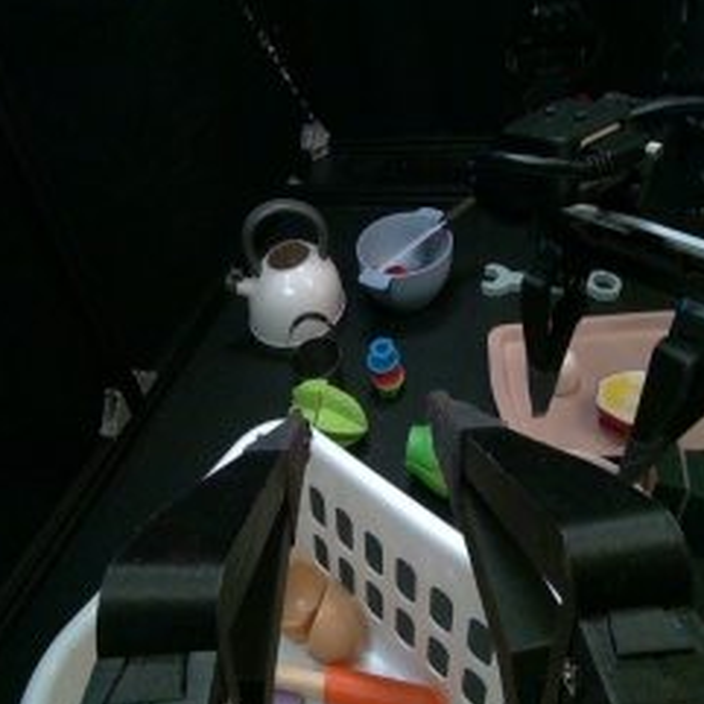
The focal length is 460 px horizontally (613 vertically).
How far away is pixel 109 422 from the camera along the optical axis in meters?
0.551

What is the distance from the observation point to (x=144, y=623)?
0.228ft

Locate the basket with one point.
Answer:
[366, 588]

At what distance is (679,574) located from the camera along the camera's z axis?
0.071m

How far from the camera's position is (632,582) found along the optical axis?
71 millimetres

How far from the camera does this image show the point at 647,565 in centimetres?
7.1
